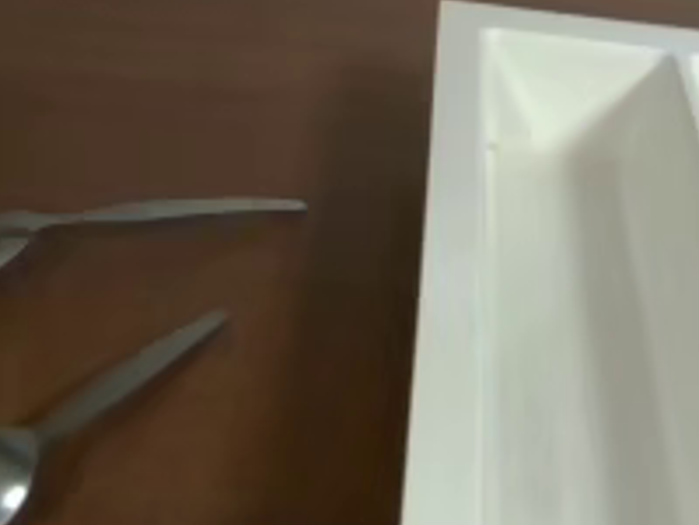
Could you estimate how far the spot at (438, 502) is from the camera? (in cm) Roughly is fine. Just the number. 26
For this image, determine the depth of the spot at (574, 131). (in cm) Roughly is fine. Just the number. 47
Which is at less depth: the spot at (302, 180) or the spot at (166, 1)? spot at (302, 180)
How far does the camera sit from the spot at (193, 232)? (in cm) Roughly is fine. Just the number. 40
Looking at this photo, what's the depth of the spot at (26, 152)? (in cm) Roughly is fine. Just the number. 43
